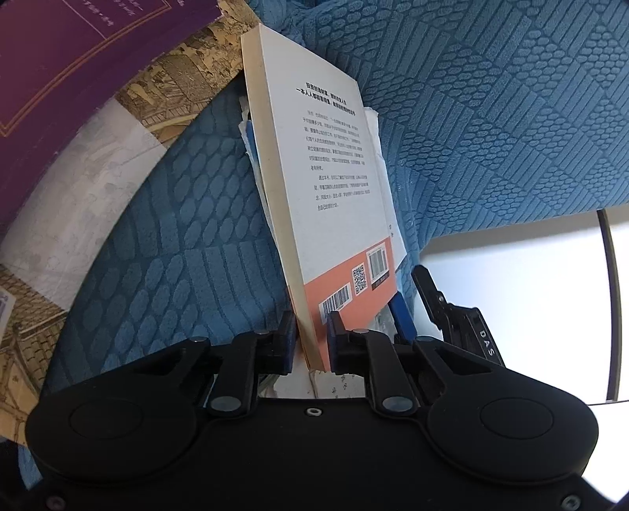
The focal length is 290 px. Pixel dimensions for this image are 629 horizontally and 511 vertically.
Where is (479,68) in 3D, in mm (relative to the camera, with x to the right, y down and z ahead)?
(157, -167, 205)

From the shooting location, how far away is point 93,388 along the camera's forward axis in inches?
2.10

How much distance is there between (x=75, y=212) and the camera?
0.080m

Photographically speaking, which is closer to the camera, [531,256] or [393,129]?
[393,129]

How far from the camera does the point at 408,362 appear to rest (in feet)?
0.291

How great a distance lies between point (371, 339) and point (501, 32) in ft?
0.885

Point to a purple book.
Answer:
(59, 79)

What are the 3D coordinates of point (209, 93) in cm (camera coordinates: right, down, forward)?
(-5.2, -7.9, 13.1)

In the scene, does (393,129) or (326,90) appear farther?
(393,129)

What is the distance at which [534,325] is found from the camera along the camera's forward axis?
35.2 centimetres

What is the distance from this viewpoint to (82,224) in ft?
0.271

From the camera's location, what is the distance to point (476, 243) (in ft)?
1.560

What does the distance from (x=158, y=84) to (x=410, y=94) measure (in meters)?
0.244

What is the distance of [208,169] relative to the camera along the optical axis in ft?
0.458

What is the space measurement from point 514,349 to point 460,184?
26.8 centimetres

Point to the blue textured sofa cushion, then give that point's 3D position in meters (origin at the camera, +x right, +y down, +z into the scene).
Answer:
(177, 256), at (-0.060, 0.004, 0.124)

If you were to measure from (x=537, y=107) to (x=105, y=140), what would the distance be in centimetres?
35.0

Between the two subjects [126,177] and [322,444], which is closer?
[322,444]

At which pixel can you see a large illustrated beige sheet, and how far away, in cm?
[177, 87], 11.5 cm

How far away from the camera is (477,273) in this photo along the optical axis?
1.480ft
